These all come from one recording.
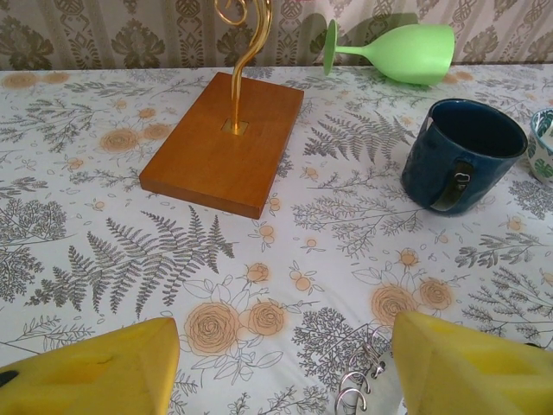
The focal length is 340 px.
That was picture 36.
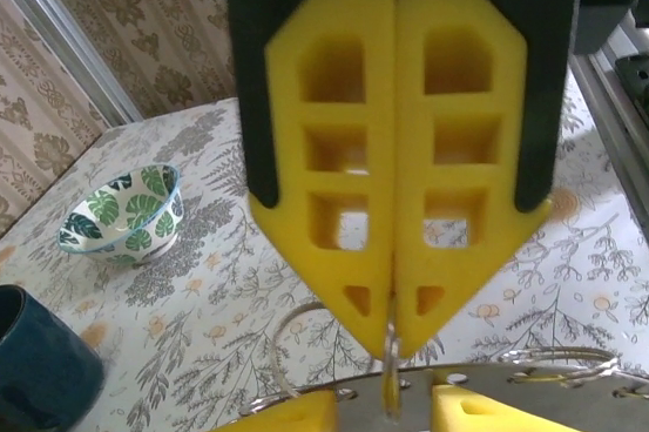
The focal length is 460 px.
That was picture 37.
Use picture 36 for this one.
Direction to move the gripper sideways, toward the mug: right.
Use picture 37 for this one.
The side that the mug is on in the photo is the left.
